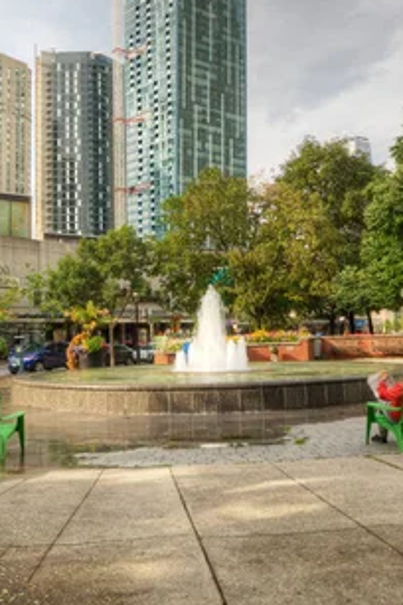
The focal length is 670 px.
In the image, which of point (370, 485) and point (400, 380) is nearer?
point (370, 485)

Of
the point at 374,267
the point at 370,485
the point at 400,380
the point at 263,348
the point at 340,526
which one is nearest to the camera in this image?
the point at 340,526

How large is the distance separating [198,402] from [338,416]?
9.05 ft

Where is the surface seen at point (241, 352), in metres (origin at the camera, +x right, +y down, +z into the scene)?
(1.47, 1.81, 24.88)

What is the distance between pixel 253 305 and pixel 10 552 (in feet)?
120

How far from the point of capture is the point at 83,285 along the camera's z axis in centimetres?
5097

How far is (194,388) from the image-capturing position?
1359cm

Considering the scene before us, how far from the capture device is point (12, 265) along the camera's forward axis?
60730 millimetres

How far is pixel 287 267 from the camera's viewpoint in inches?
1640

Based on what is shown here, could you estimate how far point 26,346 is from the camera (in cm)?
5991

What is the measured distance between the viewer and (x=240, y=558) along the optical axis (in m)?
4.85

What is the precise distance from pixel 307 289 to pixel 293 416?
29.2 m

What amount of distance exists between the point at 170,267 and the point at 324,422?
3703cm

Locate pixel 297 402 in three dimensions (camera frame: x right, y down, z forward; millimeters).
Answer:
(1961, 2022, 14059)

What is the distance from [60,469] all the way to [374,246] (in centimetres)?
3377

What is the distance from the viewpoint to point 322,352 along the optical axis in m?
34.0

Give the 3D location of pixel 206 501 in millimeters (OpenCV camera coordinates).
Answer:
(43, 1863, 6530)

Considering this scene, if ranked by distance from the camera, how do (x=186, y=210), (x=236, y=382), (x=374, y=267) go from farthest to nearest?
(x=186, y=210) > (x=374, y=267) > (x=236, y=382)

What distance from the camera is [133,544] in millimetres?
5266

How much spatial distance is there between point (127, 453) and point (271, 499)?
11.8 ft

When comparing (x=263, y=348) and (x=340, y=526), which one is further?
(x=263, y=348)

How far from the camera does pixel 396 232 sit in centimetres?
3887

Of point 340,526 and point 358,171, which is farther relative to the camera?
point 358,171
